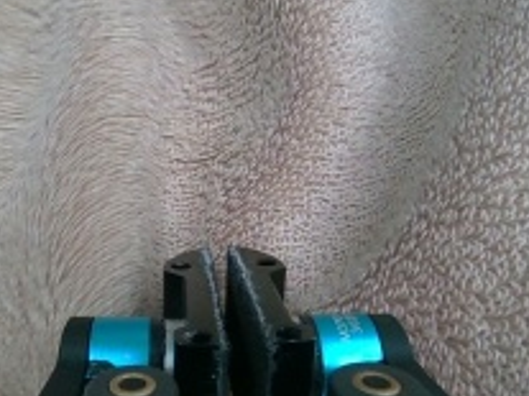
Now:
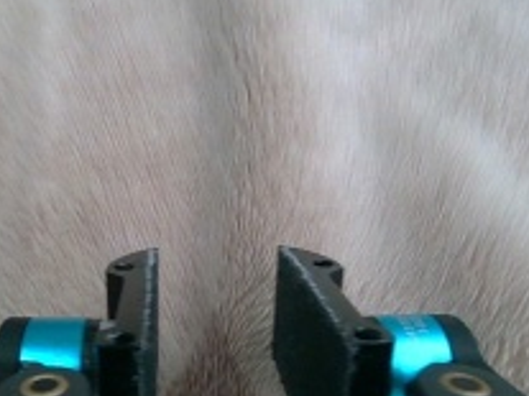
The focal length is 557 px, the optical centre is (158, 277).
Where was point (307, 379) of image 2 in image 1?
on the gripper
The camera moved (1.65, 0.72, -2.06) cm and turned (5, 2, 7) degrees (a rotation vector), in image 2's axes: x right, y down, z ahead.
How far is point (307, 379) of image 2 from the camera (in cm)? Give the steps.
Same point in image 1: it moves with the camera, so can't triangulate
Estimated depth ≈ 9.5 cm
